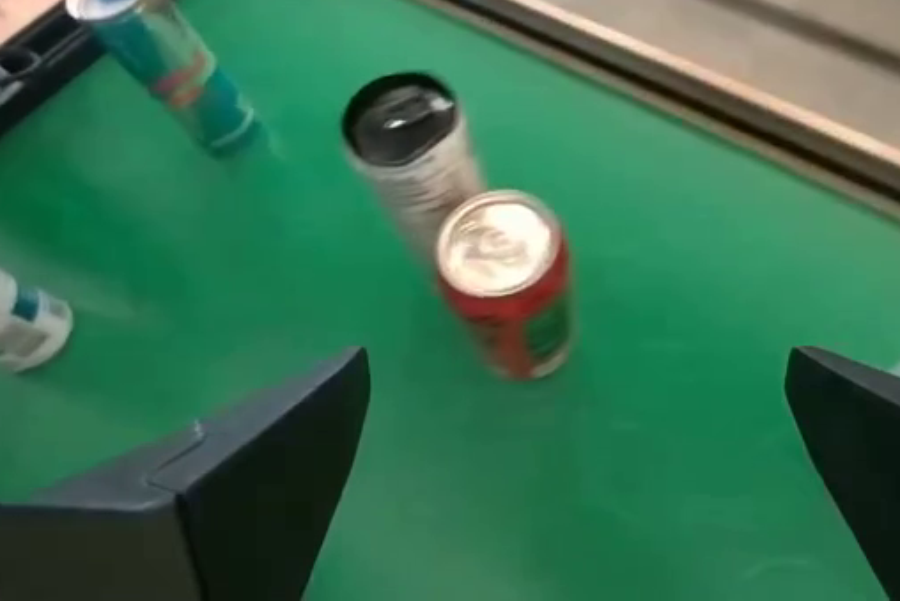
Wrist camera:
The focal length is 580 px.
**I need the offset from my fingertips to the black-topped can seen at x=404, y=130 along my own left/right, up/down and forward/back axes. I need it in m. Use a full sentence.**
I can touch the black-topped can seen at x=404, y=130 with my fingertips by moving 0.072 meters left, 0.029 meters up and 0.174 meters forward.

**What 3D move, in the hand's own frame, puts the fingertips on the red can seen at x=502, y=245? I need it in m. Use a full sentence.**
The fingertips will meet the red can seen at x=502, y=245 after a gripper-frame move of 0.027 meters left, 0.021 meters down and 0.159 meters forward.

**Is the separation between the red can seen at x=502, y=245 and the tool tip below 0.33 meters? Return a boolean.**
True

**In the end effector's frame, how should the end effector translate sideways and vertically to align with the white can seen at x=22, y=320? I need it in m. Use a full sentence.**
The alignment correction needed for the white can seen at x=22, y=320 in the gripper frame is 0.352 meters left and 0.099 meters down.

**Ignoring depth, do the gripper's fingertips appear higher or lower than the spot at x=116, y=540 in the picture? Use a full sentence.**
In the picture, the gripper's fingertips appear higher than the spot at x=116, y=540.

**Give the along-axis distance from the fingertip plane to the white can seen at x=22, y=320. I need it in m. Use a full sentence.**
Along the gripper's pointing direction, the white can seen at x=22, y=320 lies ahead of the fingertips by 0.247 meters.

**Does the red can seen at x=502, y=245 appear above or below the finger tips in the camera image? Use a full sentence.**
In the camera image, the red can seen at x=502, y=245 is above the finger tips.

